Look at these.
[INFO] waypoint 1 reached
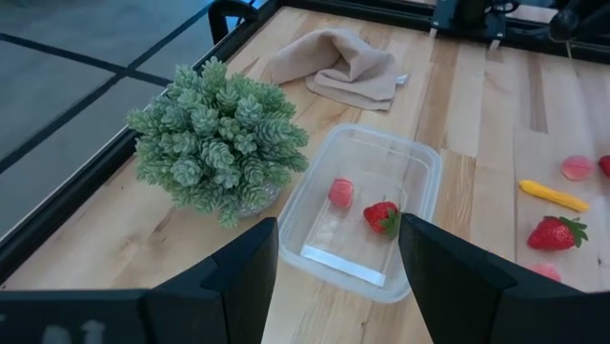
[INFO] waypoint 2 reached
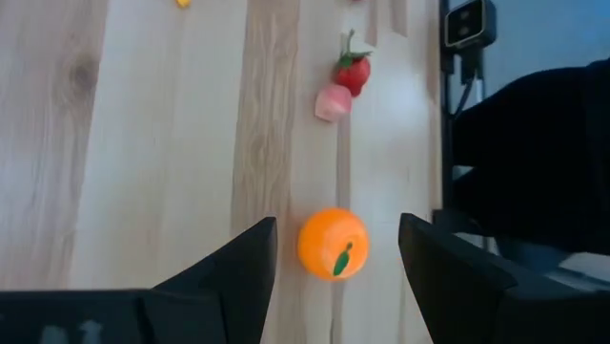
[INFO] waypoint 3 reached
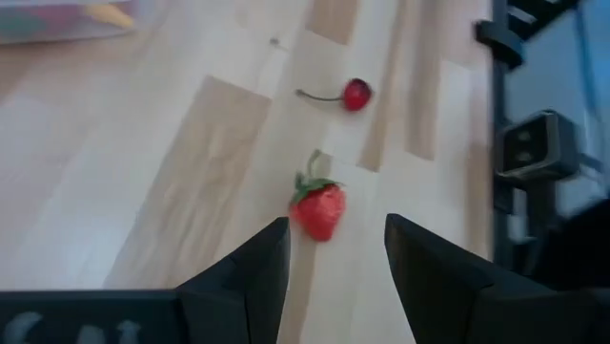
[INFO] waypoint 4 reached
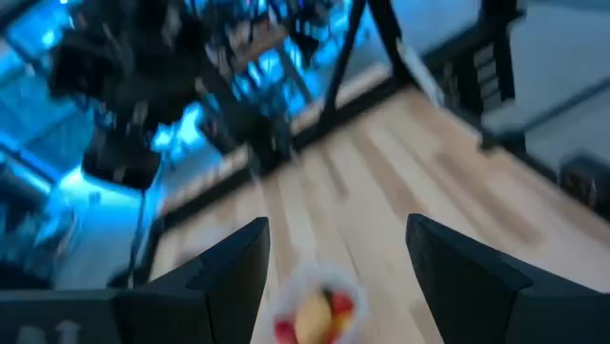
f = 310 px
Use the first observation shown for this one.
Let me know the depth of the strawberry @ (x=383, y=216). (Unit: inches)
11.9 inches

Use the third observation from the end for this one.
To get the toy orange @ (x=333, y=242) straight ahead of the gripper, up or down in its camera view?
down

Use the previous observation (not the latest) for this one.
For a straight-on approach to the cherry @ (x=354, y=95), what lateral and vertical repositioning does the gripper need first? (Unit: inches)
right 0.9 inches / up 1.3 inches

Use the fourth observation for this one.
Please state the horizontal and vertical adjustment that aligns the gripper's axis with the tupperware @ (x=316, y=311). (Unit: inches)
left 0.0 inches / down 8.8 inches

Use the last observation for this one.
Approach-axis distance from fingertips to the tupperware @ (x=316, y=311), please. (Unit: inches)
7.6 inches

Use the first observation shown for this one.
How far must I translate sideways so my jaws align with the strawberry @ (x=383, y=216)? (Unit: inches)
right 2.5 inches

